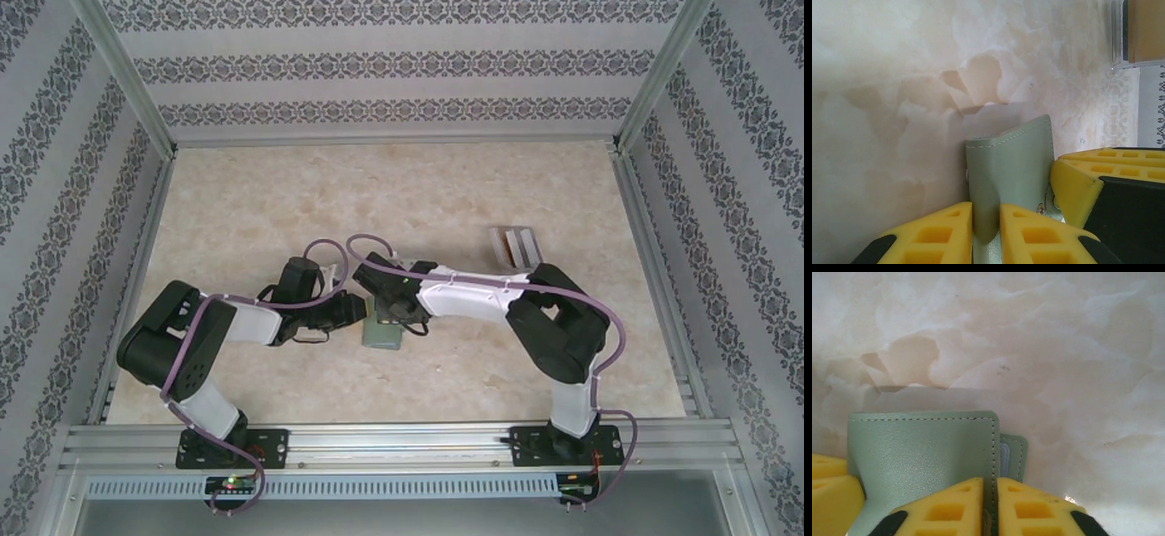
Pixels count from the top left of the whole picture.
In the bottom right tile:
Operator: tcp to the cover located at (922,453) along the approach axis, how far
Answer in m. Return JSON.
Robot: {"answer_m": 0.007}
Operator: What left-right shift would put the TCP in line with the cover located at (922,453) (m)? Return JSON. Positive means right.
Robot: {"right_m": -0.029}
